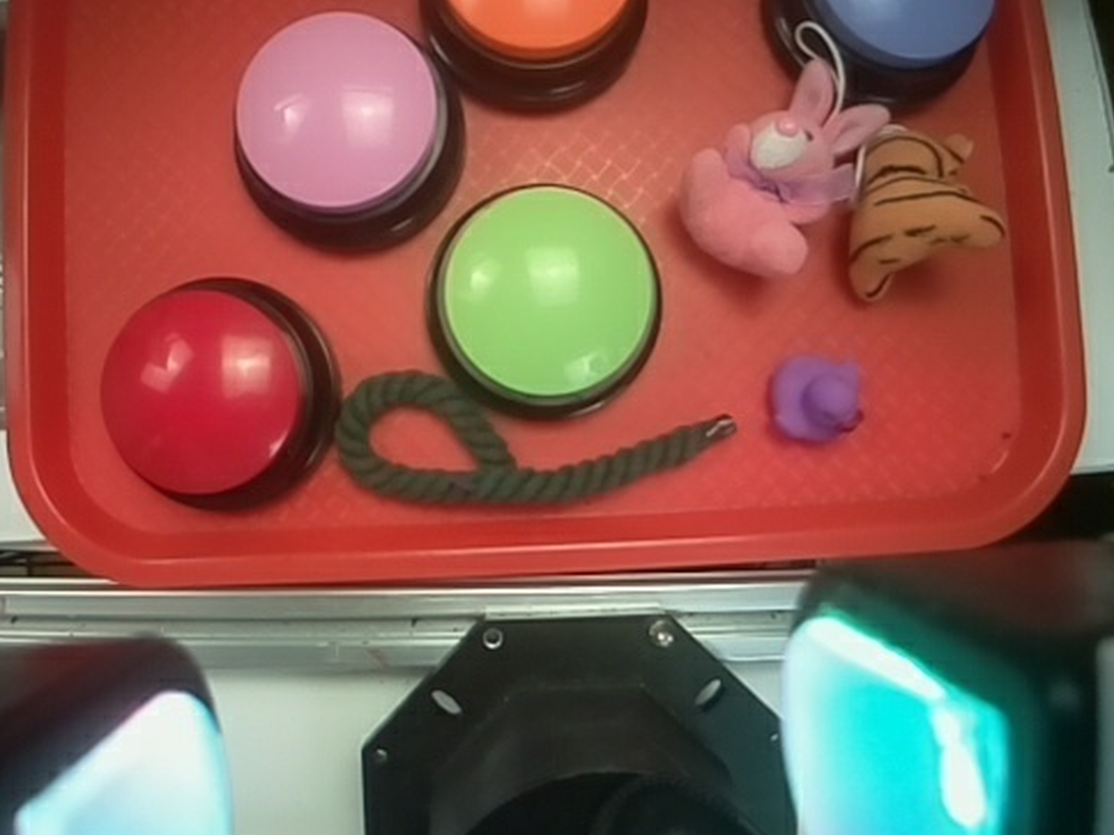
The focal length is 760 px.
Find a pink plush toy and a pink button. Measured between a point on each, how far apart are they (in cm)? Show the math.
Pink plush toy: pixel (779, 178), depth ≈ 26.7 cm
Pink button: pixel (339, 93), depth ≈ 26.6 cm
Gap in the image plane ≈ 15.9 cm
Depth gap = 26.7 - 26.6 = 0.1 cm
Straight-line distance = sqrt(gap in the image plane^2 + depth gap^2) = sqrt(15.9^2 + 0.1^2) = 15.9 cm
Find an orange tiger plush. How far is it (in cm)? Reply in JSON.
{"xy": [917, 212], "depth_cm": 25.6}
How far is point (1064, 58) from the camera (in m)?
0.308
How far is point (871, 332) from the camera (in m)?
0.298
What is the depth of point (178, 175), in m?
0.296
